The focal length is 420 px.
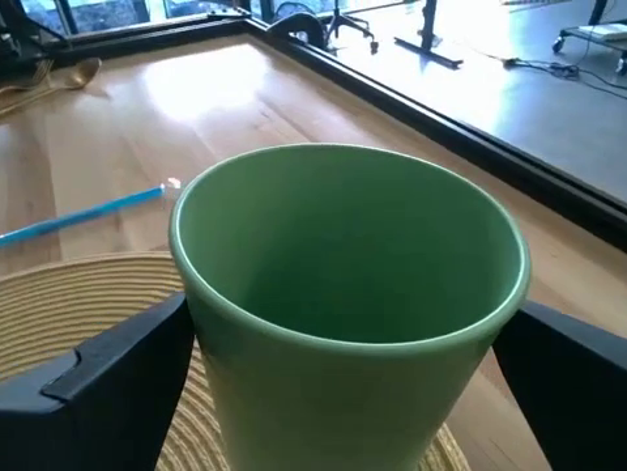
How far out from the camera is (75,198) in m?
0.34

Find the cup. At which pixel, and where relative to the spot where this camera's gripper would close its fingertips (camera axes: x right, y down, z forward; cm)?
(348, 262), offset (0.2, -1.0, 2.8)

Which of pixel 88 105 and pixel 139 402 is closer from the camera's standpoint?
pixel 139 402

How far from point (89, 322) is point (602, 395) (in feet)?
0.82

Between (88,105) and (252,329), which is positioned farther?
(88,105)

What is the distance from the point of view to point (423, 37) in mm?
3312

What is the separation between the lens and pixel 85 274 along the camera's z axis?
27.3cm

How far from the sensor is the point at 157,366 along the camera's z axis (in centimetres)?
8.4

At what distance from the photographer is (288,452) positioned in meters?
0.09

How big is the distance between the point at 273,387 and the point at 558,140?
247.5 centimetres

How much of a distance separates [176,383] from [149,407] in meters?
0.01

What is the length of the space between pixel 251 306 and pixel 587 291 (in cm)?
21.8

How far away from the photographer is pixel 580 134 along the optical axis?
219.5cm

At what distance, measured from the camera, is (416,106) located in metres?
0.42

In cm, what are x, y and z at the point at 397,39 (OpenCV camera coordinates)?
(67.8, -157.7, 342.8)

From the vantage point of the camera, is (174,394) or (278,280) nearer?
(174,394)

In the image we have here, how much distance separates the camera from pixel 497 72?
2.88 metres

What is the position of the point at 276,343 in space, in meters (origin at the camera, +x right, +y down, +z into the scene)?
(-0.006, 0.017, 0.068)
